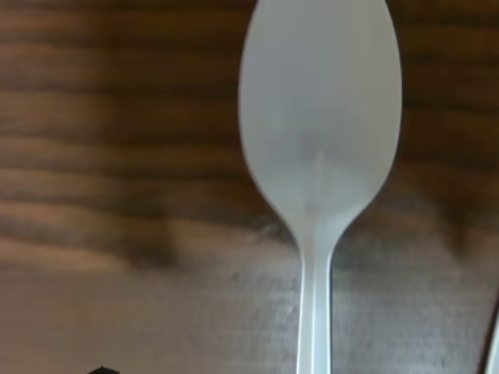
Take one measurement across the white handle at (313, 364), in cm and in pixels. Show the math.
Physical size ~ 1.0 cm
Endpoints: (297, 364), (330, 364)
Apparent size = 330 - 297 = 33 px
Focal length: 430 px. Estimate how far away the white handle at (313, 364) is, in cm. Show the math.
Distance from the camera = focal length * physical size / apparent size = 430 * 1.0 / 33 = 13.0 cm
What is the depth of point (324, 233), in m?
0.12
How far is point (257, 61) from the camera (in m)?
0.11
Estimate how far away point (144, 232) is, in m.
0.12
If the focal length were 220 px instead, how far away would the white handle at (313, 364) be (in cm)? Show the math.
Distance from the camera = focal length * physical size / apparent size = 220 * 1.0 / 33 = 6.7 cm
